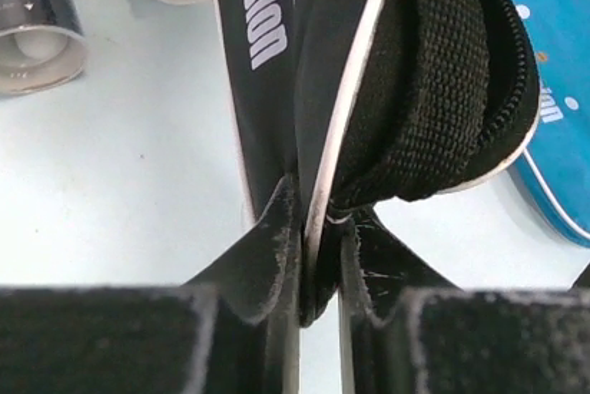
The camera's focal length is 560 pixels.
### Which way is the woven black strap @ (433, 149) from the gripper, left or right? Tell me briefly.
right

